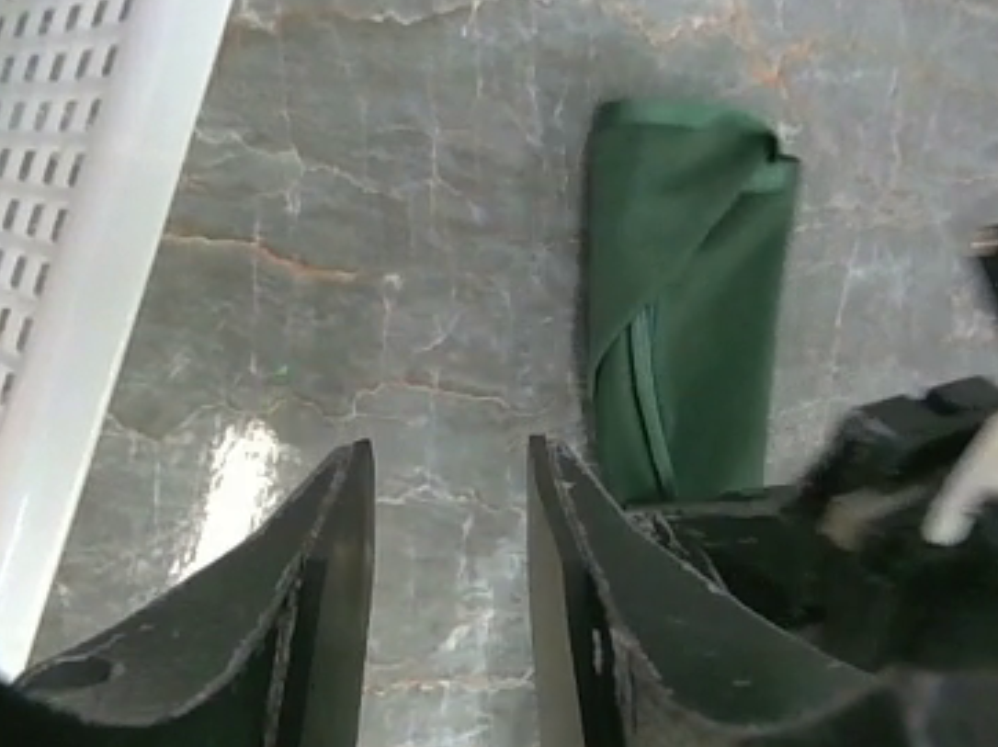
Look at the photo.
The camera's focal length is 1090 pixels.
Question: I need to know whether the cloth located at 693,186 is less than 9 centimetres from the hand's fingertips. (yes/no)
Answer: No

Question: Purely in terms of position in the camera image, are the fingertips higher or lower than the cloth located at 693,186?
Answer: Lower

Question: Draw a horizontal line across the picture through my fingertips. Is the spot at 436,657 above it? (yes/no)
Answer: No

